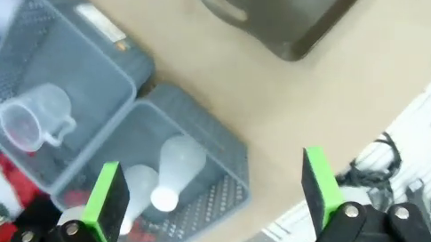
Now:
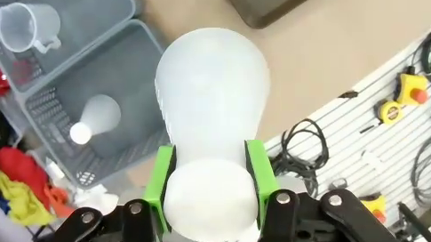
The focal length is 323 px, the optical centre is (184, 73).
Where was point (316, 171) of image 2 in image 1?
[390, 179]
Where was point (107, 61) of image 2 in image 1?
[130, 131]
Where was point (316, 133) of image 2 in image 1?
[385, 140]
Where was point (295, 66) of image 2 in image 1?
[348, 89]
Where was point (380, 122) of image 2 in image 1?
out of view
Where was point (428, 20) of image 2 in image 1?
out of view
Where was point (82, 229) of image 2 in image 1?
on the gripper
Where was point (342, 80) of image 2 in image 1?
[406, 91]
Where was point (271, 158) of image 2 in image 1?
[339, 178]
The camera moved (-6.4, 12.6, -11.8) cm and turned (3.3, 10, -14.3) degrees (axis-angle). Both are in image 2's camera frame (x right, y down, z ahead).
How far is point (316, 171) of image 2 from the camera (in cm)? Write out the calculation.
In image 1: (390, 179)
Lens distortion: too large to triangulate
Depth by eye ≈ 82.2 cm
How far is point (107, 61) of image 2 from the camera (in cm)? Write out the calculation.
In image 1: (130, 131)
Lens distortion: small
Without the rotation = (130, 131) rotated by (-3.3, -10, 14.3) degrees = (53, 130)
Parallax in y = 130 - 61 = 69 px
Pixels from centre = 130 - 73 = 57 px
Depth = (focal length · move down - pixels from centre · move ahead) / parallax = (323 · 12.6 - 57 · (-11.8)) / 69 = (4069.8 - (-672.6)) / 69 = 4742.4 / 69 = 68.7 cm
